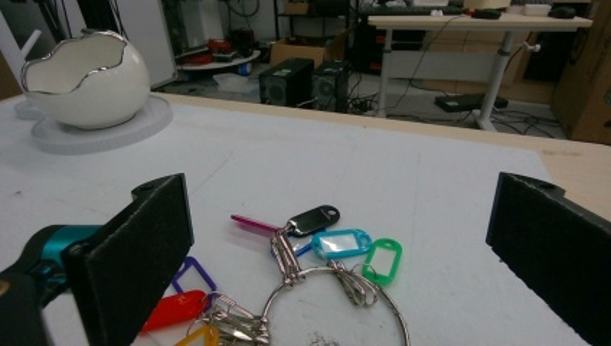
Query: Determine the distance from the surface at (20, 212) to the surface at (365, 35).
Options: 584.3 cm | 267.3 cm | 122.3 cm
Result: 267.3 cm
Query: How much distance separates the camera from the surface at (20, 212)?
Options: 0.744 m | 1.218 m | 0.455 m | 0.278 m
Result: 0.278 m
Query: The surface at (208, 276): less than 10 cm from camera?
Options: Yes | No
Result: No
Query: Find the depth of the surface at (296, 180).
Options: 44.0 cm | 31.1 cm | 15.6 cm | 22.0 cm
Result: 31.1 cm
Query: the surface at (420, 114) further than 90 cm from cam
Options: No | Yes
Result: Yes
